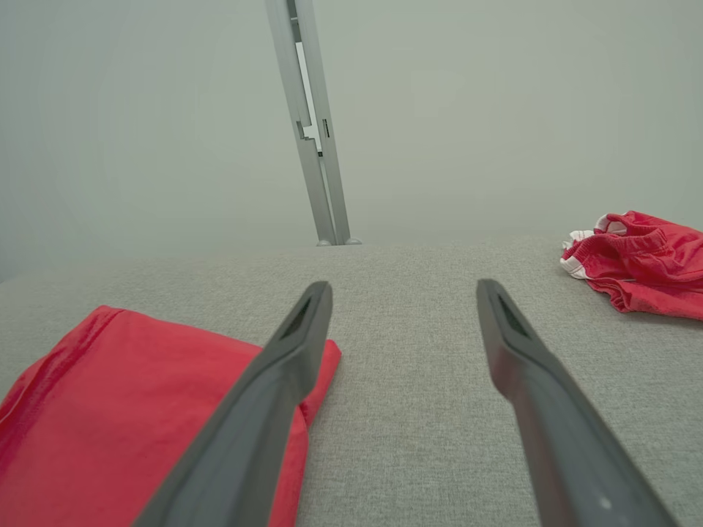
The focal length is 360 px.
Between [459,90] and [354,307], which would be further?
[459,90]

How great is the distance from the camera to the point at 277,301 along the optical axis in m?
0.385

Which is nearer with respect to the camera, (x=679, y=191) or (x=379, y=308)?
(x=379, y=308)

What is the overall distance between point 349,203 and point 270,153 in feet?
0.638

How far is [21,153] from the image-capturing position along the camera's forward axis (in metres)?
0.877

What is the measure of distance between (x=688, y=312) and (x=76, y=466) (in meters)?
0.437

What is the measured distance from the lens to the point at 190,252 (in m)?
0.934

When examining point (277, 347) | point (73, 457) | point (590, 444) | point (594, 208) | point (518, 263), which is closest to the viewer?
point (590, 444)

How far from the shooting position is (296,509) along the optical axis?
196mm

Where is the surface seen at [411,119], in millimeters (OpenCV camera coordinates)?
(118, -282, 697)

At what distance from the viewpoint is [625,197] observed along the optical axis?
0.688 meters

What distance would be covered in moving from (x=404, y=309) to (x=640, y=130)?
0.651 metres

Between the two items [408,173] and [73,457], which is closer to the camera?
[73,457]

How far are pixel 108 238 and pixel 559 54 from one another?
3.552 feet

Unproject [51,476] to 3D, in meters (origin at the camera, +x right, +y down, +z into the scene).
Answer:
(-0.170, 0.121, 0.214)

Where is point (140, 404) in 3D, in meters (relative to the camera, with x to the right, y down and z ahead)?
(-0.133, 0.090, 0.242)

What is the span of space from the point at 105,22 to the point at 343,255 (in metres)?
0.688

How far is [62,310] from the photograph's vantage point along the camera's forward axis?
1.470 feet

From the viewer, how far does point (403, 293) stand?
365 mm

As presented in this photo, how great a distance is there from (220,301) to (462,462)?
29.5cm

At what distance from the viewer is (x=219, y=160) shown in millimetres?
808

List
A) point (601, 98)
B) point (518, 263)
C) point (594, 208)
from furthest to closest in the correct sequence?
point (594, 208) → point (601, 98) → point (518, 263)

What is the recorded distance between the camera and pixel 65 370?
27.0cm
